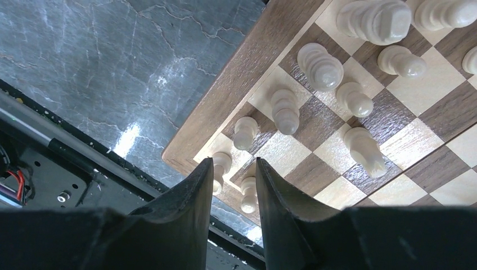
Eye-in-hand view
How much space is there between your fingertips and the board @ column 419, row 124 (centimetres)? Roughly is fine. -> 12
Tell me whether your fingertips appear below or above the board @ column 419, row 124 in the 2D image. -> below
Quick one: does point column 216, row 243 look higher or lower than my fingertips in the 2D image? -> lower
